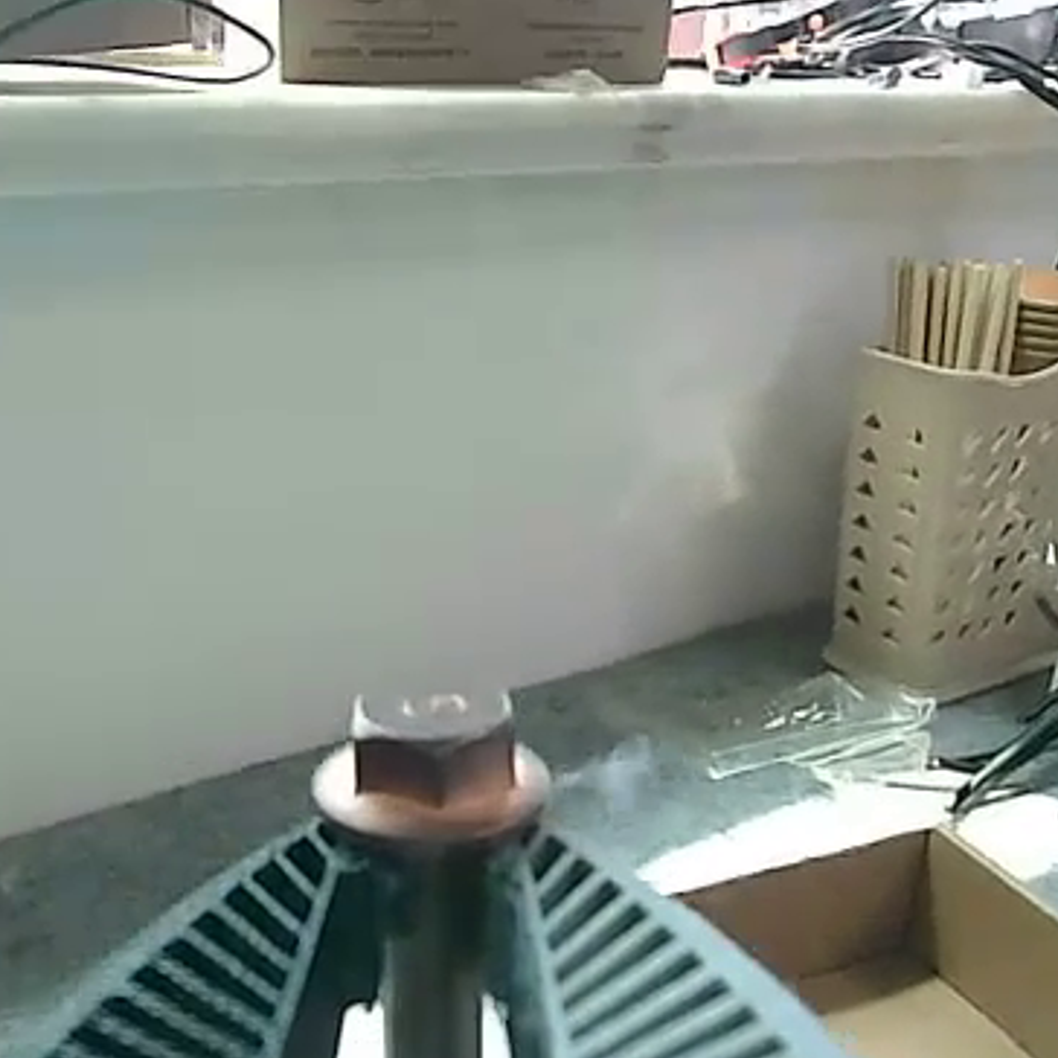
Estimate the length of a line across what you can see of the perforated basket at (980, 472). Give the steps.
True size ≈ 15.3 cm
Opposite edges: (976, 691), (1013, 376)
Size in the image = sqrt((1013 - 976)^2 + (691 - 376)^2) = 317 px
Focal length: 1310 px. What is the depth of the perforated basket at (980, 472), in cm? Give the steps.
Distance = focal length * true size / size in the image = 1310 * 15.3 / 317 = 63.2 cm
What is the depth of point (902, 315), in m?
0.613
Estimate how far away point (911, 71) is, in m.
0.634
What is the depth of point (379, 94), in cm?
47.8
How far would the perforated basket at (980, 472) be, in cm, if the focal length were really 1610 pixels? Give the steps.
Distance = focal length * true size / size in the image = 1610 * 15.3 / 317 = 77.7 cm
